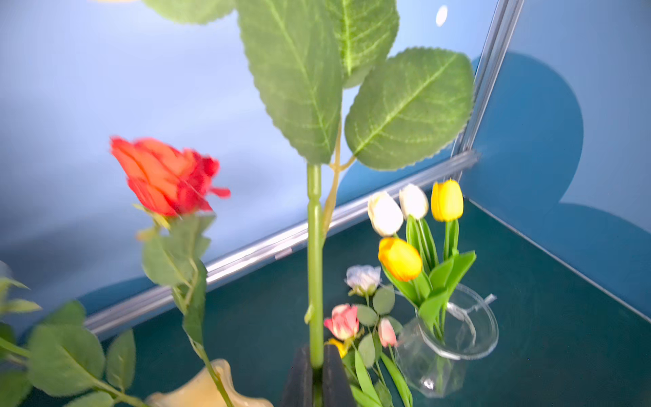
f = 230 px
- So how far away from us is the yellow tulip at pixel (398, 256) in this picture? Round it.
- Maybe 20 cm.
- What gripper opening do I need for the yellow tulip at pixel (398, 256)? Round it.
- About 3 cm, judging by the image.
